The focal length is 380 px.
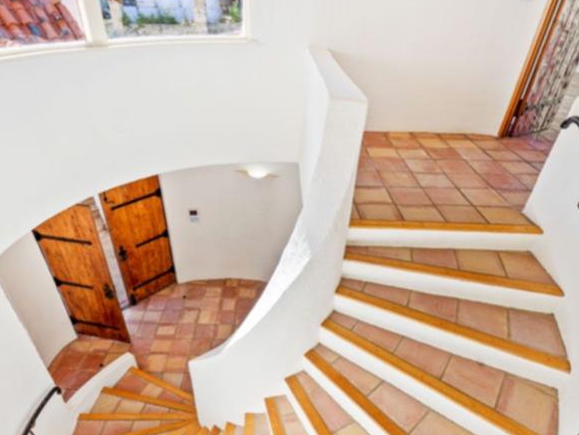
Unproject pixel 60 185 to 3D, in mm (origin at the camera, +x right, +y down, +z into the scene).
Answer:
(-1881, -258, 3072)

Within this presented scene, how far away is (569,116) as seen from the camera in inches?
92.3

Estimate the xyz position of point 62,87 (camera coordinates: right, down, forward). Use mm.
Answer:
(-1691, -957, 2827)

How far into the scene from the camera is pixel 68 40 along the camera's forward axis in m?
2.85

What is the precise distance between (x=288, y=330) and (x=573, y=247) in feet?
5.56

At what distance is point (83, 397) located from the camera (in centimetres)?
383

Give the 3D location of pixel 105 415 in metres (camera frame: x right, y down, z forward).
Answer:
(-1.90, 2.05, 3.75)

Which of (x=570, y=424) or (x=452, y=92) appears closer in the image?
(x=570, y=424)

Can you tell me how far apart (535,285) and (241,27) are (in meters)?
3.09

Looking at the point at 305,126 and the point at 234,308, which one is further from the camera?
the point at 234,308

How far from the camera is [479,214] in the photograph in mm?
2807

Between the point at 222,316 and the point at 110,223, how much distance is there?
1.99m

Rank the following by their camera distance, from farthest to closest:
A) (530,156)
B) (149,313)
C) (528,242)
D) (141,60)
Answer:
(149,313) → (530,156) → (141,60) → (528,242)

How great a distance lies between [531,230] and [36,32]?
3.70m

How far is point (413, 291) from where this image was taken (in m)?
2.52

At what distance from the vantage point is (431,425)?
193 cm

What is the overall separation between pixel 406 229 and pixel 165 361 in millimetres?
3602

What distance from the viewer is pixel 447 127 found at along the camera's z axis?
164 inches

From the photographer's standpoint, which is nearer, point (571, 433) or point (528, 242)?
point (571, 433)

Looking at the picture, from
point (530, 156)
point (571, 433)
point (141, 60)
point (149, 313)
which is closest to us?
point (571, 433)

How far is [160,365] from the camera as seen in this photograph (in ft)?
15.2

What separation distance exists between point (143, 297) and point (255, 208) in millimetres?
2178

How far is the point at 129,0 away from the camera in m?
3.06
